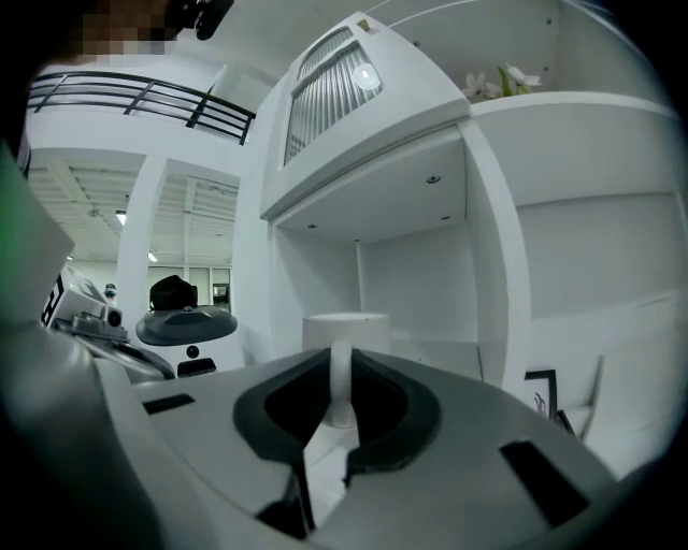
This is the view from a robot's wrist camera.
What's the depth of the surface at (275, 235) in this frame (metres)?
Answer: About 0.240 meters from the camera.
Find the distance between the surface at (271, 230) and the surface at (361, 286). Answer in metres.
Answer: About 0.248 meters.
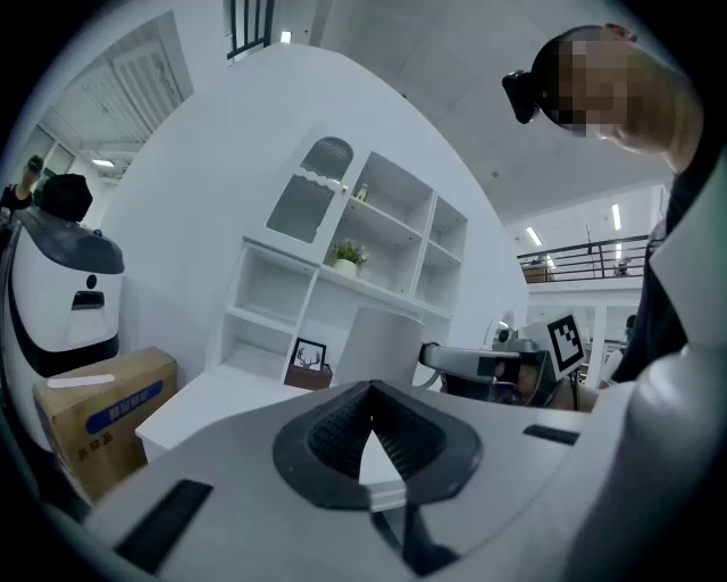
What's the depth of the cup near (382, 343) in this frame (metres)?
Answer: About 0.164 meters from the camera.
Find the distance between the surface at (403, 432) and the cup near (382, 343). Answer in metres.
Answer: About 0.095 meters.
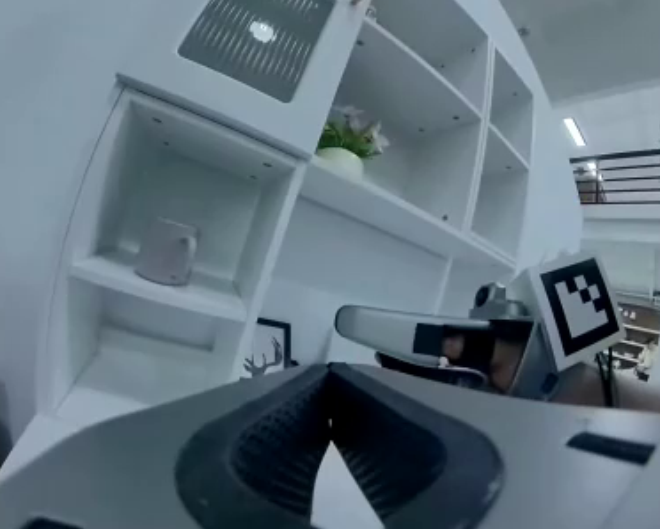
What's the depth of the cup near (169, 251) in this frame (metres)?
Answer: About 0.346 meters from the camera.
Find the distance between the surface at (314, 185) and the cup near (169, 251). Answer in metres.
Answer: About 0.292 meters.
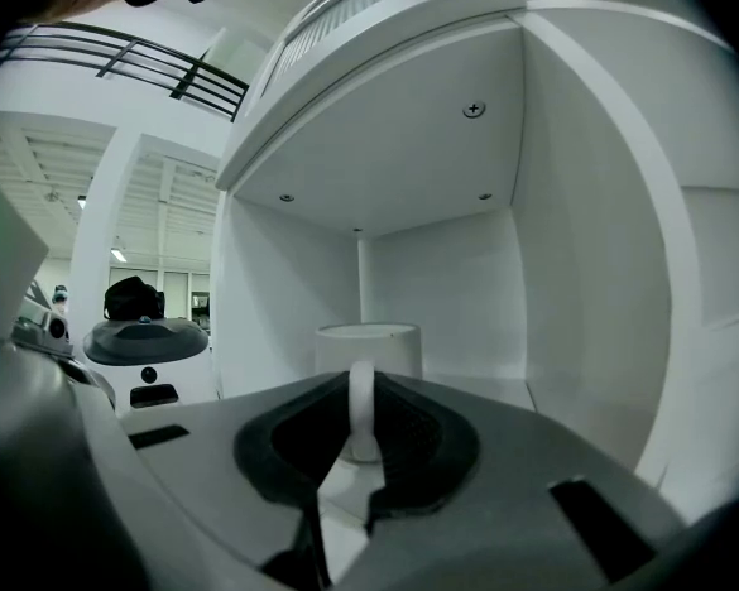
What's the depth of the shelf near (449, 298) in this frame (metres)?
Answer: About 0.267 meters from the camera.
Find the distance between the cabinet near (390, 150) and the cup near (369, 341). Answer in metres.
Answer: About 0.146 meters.
